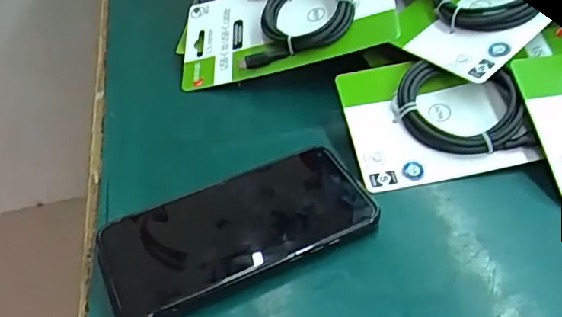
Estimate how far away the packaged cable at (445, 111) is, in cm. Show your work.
Edge pixels: (364, 183), (539, 148)
Physical size ≈ 12.3 cm
Apparent size = sqrt((539 - 364)^2 + (183 - 148)^2) = 178 px
Focal length ≈ 560 px
Distance = focal length * physical size / apparent size = 560 * 12.3 / 178 = 38.7 cm
